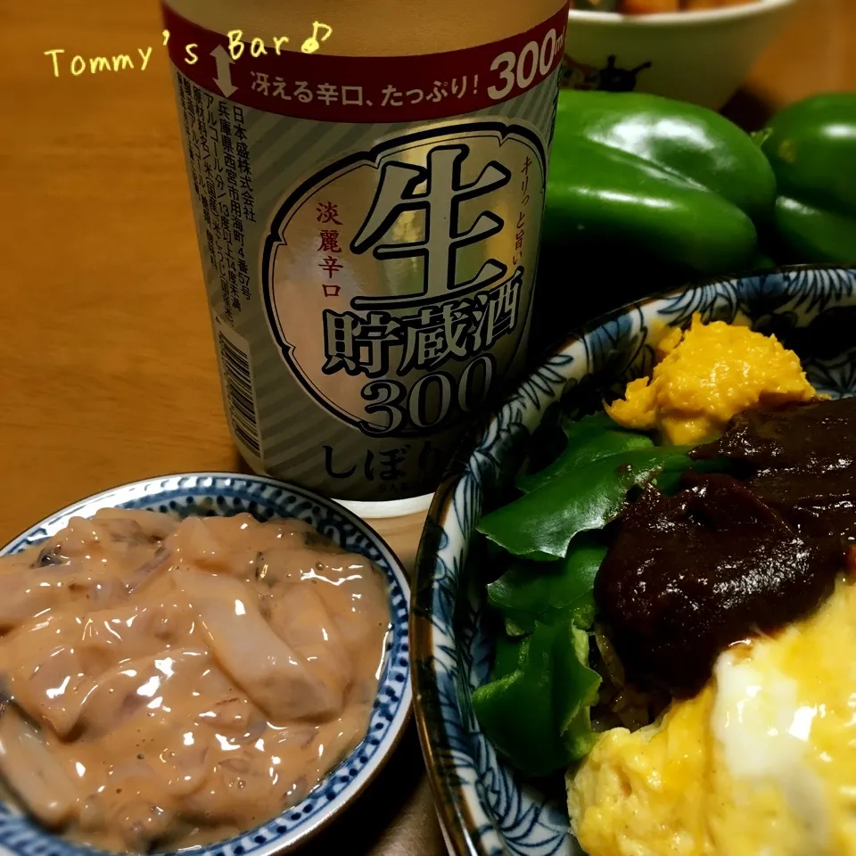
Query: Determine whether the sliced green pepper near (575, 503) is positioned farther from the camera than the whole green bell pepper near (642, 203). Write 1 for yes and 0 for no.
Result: 0
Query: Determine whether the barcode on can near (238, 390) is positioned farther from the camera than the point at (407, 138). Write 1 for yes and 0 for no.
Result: 1
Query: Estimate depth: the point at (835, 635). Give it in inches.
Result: 8.2 inches
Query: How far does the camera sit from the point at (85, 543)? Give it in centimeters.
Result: 24.4 centimeters
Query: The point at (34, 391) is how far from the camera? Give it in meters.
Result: 0.305 meters
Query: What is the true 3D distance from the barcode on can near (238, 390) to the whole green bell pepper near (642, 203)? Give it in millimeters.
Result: 92 millimeters
